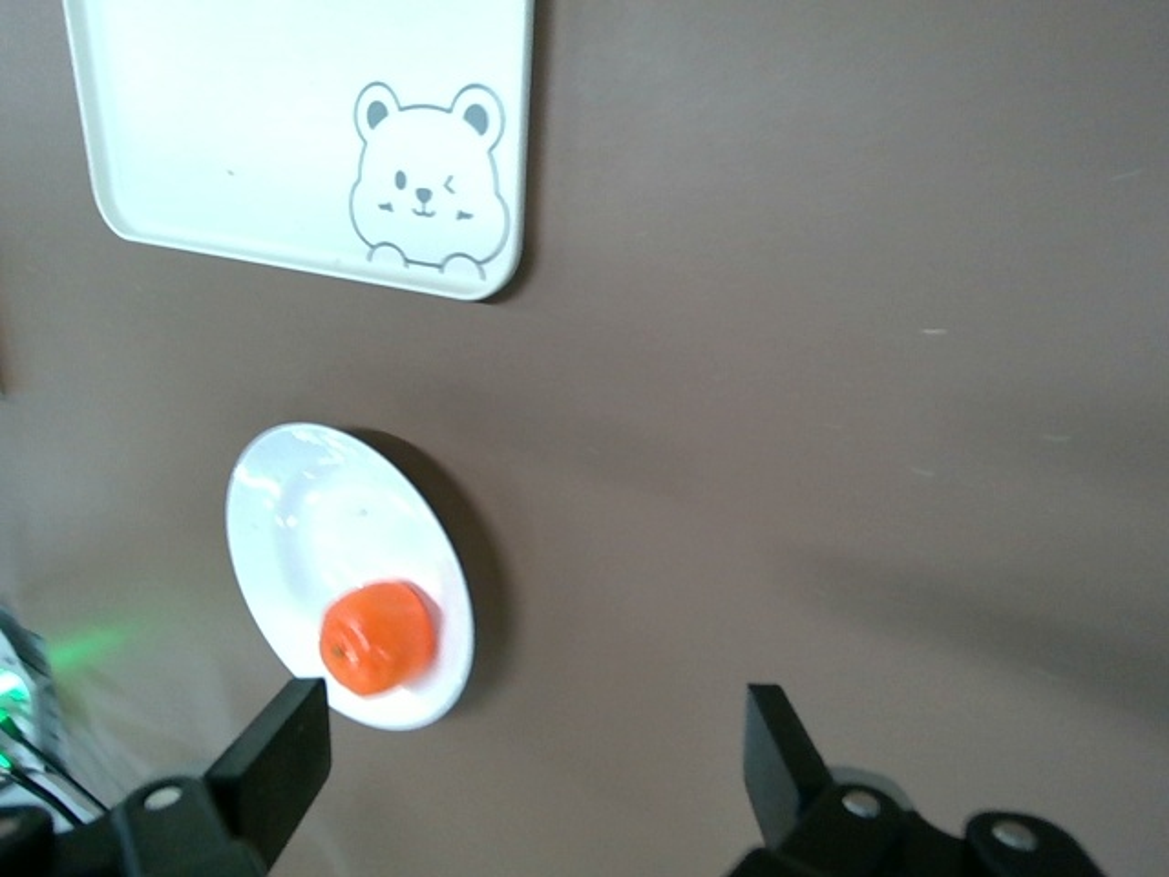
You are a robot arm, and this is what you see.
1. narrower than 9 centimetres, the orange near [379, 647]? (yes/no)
Yes.
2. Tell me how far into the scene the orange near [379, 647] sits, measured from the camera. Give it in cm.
Approximately 43.8 centimetres.
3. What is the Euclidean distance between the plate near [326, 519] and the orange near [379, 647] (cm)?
Approximately 10.9 centimetres.
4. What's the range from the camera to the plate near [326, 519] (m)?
Approximately 0.498 metres.
